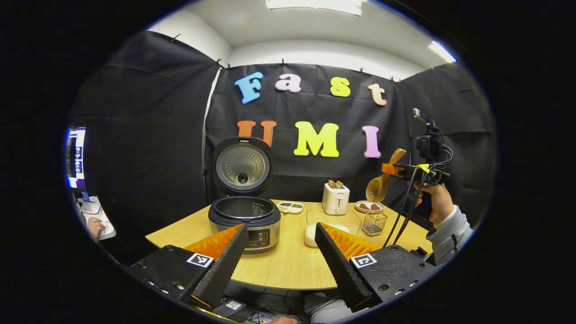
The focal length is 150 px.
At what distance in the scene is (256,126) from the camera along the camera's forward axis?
1.040m

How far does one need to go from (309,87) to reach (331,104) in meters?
0.242

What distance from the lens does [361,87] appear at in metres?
0.975

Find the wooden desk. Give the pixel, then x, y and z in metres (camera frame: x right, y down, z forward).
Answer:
[288,265], at (0.001, 0.325, 0.314)

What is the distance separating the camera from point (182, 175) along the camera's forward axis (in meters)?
0.853

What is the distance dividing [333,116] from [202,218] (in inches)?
44.45

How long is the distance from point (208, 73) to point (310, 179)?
1335 mm

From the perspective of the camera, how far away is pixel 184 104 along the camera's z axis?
76.2 centimetres

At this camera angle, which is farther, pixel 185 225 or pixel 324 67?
pixel 324 67

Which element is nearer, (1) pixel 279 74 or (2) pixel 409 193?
(2) pixel 409 193

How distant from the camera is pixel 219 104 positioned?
1014 millimetres

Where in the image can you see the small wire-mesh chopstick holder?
(374, 223)

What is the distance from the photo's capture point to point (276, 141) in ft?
3.414

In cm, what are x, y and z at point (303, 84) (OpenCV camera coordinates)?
(12.4, -74.8, 101.4)

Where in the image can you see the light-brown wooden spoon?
(381, 182)

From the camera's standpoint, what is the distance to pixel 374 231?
45.6 cm

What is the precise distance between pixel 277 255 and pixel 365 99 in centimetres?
131.2

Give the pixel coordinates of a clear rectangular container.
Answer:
[334,220]

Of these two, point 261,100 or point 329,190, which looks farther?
point 261,100

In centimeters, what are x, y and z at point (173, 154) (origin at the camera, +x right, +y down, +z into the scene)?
(-80.0, -8.3, 76.4)

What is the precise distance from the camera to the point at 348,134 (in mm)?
1013
